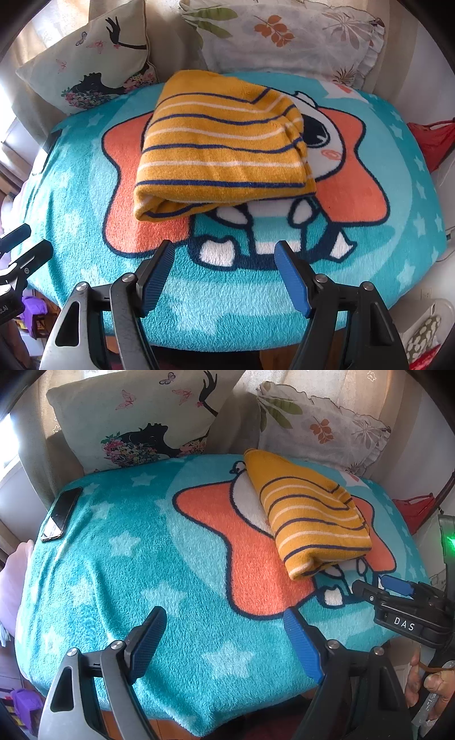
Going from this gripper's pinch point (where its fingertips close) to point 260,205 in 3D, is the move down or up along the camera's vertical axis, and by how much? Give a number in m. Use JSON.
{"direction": "up", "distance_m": 0.026}

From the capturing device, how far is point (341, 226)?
0.189 m

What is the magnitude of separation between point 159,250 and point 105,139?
12.13 inches

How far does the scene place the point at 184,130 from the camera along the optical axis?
17.7 centimetres

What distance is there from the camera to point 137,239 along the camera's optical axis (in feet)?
0.628

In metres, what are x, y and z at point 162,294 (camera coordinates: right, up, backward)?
(-0.069, -0.111, -0.166)

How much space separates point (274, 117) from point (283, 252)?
15.9 cm

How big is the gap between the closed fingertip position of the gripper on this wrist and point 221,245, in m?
0.065

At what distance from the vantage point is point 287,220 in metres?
0.198

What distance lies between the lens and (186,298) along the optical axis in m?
0.165

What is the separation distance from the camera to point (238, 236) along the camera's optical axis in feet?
0.635

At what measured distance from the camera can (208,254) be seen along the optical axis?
18.7 cm

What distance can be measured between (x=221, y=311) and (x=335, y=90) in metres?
0.493

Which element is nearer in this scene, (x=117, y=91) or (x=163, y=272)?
(x=163, y=272)

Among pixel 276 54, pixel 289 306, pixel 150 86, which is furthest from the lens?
pixel 150 86

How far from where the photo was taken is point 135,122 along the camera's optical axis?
29.2cm

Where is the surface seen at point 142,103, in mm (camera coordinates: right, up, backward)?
(-183, 207, -319)

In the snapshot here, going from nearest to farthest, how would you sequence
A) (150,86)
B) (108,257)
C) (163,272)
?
(163,272)
(108,257)
(150,86)

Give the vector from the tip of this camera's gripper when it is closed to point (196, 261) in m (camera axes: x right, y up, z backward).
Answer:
(-0.033, -0.036, -0.055)

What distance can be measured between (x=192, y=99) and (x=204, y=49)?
230 millimetres

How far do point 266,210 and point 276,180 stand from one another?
56mm

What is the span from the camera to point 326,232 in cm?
18.8

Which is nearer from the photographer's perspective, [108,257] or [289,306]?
[289,306]

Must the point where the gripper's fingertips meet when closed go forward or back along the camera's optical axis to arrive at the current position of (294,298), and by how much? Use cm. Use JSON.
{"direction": "back", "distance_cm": 5.5}

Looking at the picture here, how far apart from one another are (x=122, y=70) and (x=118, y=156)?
217 millimetres

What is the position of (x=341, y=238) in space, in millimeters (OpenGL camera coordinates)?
(148, -54, -182)

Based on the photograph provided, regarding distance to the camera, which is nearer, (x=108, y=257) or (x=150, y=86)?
(x=108, y=257)
